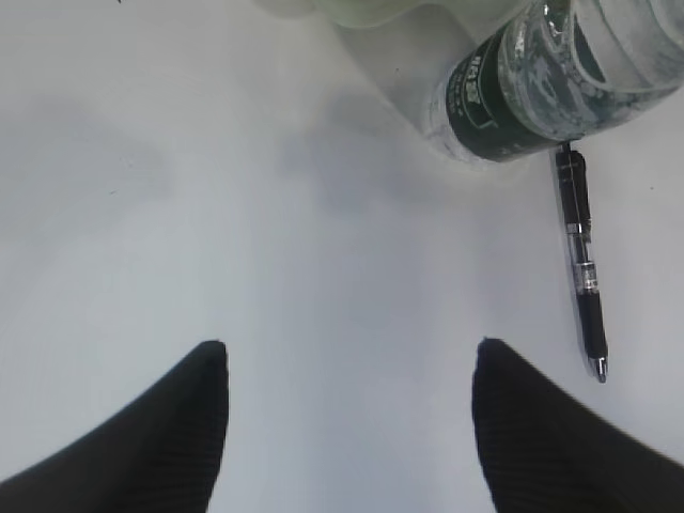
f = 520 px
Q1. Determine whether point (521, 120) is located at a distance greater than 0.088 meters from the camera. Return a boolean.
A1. true

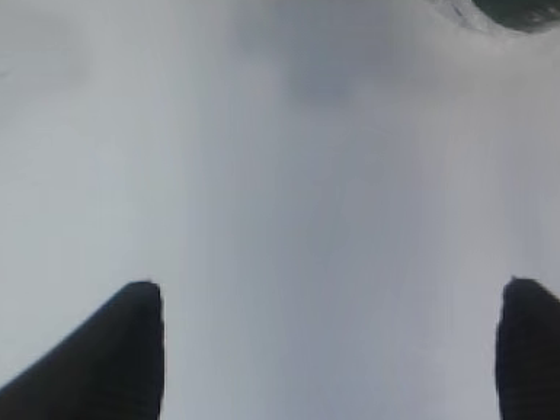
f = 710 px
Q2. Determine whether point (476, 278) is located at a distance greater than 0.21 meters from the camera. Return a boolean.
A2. true

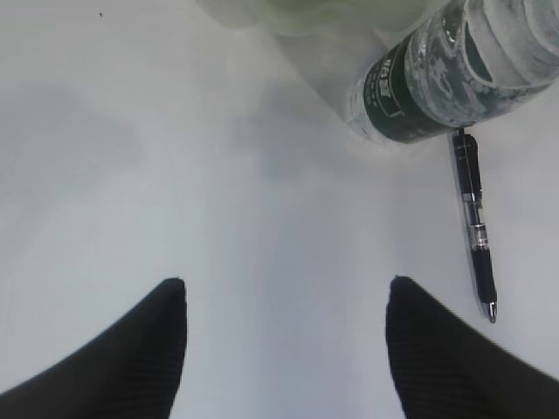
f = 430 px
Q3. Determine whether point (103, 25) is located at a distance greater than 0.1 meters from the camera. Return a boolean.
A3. true

